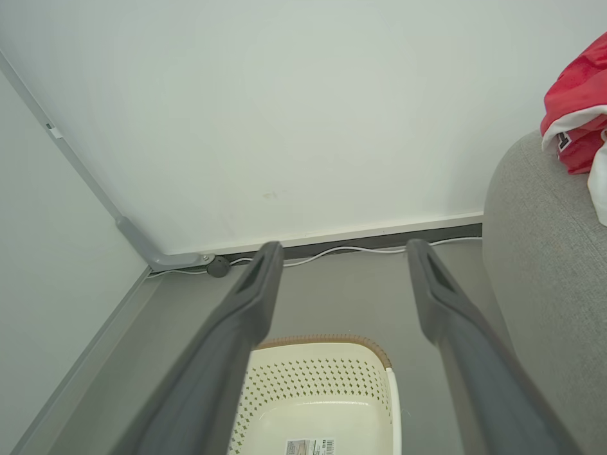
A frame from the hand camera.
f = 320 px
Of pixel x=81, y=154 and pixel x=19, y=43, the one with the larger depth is pixel x=81, y=154.
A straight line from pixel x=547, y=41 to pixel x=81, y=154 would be 92.8 centimetres long.
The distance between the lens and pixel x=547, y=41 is 44.2 centimetres.
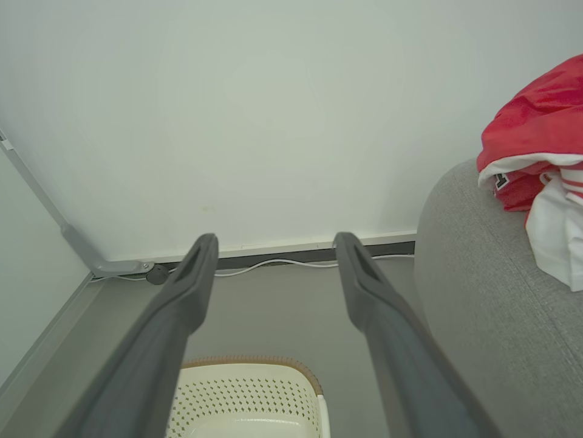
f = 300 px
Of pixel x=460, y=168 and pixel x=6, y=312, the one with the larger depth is pixel x=6, y=312.
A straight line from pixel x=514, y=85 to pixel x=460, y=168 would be 21.3 centimetres long.
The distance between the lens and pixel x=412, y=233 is 67.4 centimetres.
